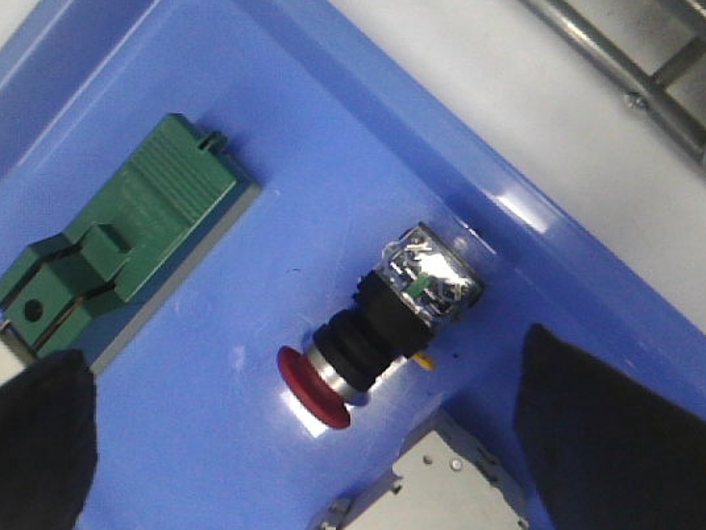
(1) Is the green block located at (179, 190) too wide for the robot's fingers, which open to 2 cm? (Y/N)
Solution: Y
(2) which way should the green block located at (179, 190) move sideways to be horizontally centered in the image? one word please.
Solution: right
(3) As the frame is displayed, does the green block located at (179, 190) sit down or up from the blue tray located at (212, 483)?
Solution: up
